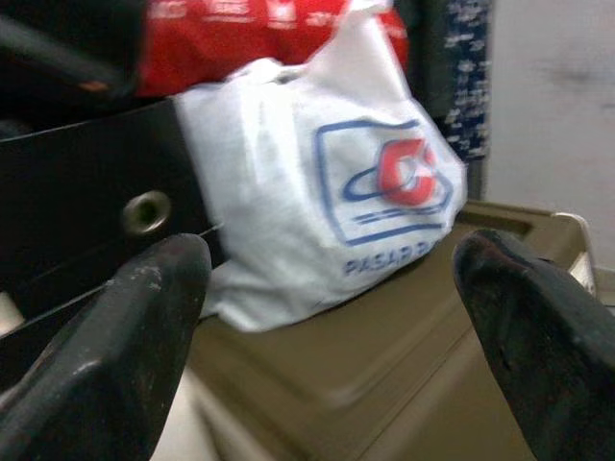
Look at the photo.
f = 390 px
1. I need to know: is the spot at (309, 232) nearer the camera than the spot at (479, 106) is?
yep
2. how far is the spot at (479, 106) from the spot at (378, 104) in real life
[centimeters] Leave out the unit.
87.5
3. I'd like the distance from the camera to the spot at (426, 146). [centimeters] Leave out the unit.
33.5
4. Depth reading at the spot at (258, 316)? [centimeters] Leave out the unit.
33.1
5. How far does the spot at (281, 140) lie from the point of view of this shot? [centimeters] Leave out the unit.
30.7
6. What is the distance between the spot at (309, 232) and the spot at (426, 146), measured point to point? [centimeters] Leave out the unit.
12.8
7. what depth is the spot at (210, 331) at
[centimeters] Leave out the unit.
33.8
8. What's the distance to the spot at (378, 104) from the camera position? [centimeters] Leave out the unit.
33.3
